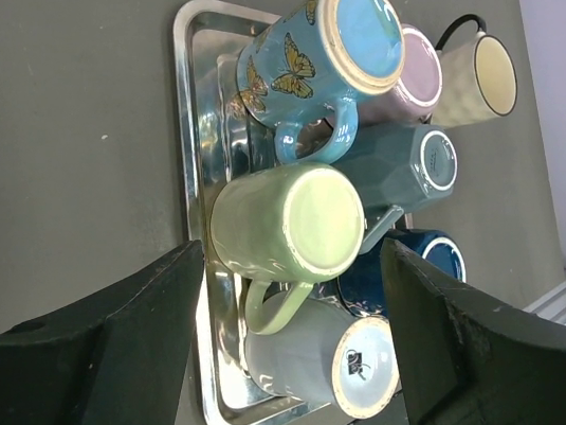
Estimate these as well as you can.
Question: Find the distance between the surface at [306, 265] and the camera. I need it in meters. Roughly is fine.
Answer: 0.26 m.

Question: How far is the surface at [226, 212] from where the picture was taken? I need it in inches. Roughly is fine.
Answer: 12 in.

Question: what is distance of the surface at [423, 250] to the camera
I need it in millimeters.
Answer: 342 mm.

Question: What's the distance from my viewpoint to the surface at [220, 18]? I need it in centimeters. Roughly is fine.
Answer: 33 cm.

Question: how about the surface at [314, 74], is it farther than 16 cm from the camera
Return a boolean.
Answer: True

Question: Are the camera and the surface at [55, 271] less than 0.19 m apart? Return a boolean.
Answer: False

